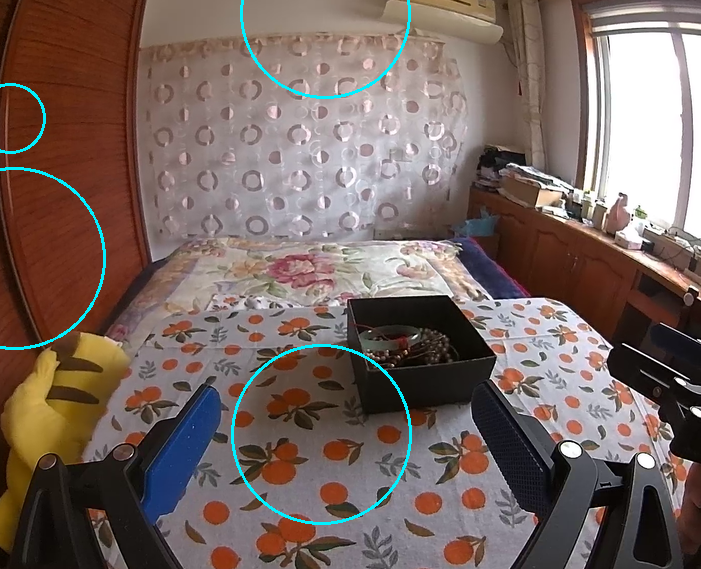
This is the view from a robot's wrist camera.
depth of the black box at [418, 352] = 32.6 cm
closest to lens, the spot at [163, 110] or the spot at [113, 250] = The spot at [113, 250]
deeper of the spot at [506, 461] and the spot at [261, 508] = The spot at [261, 508]
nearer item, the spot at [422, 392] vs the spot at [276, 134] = The spot at [422, 392]
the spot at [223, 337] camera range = 37.9 cm
